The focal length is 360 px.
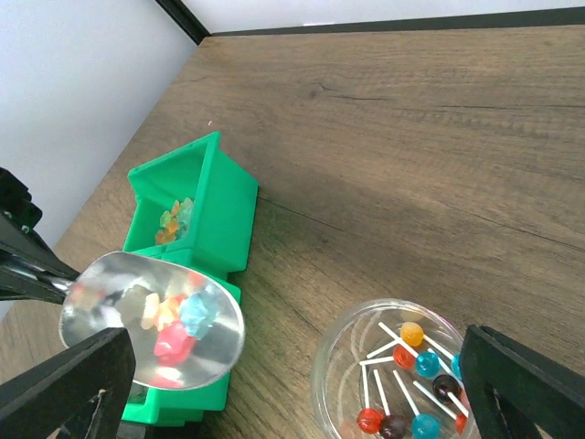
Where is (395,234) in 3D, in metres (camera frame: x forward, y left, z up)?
(0.274, -0.080, -0.012)

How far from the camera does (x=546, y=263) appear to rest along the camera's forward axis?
0.21 metres

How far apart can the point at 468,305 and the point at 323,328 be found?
4.12 inches

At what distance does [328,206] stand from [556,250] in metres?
0.17

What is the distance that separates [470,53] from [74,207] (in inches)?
27.82

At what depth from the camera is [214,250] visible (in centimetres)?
30.9

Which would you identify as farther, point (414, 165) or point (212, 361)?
point (414, 165)

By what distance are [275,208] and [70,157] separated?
1.666 feet

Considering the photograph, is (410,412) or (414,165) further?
(414,165)

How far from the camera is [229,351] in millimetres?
161

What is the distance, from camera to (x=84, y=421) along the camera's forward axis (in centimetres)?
7.7

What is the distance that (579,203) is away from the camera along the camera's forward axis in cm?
21.5

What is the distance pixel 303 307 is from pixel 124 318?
0.464ft

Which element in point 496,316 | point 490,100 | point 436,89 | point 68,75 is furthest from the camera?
point 68,75

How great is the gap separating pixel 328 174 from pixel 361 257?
96mm

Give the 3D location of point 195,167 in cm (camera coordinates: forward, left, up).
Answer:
(37.4, 10.0, 5.4)

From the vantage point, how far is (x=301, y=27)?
50.1 centimetres

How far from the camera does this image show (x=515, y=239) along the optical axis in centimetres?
22.6

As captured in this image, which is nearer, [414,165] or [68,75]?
[414,165]

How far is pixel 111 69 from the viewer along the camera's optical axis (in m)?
0.66

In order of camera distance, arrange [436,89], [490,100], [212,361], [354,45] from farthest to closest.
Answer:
[354,45], [436,89], [490,100], [212,361]

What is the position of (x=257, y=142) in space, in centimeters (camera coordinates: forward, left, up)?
(43.0, 4.0, 9.3)

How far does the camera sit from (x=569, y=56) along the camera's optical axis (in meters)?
0.26
